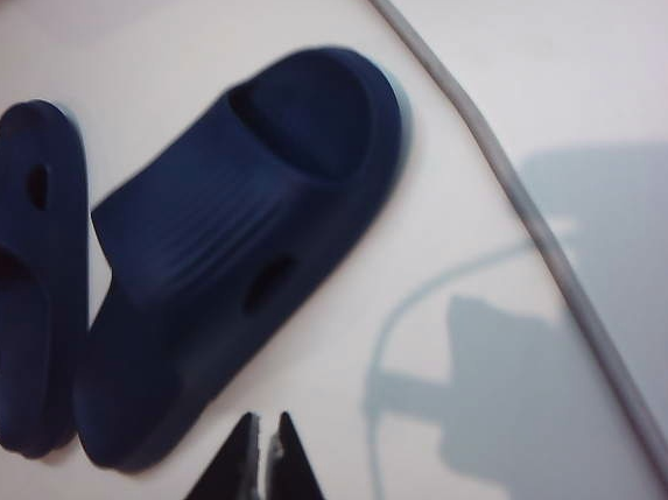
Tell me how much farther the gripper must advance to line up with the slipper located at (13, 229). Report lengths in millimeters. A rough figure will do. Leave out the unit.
244

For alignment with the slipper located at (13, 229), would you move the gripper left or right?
left

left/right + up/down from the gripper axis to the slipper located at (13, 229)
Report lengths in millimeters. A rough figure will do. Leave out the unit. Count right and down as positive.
-206, 117

